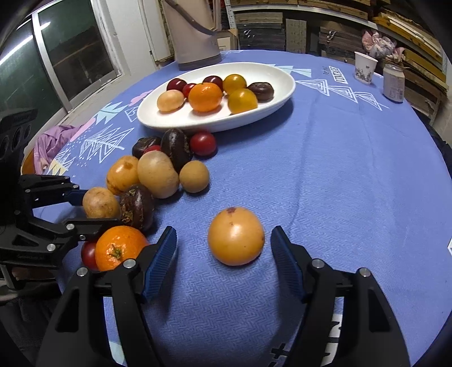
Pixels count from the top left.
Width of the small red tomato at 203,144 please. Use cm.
2.7 cm
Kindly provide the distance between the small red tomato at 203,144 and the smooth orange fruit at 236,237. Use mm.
107 mm
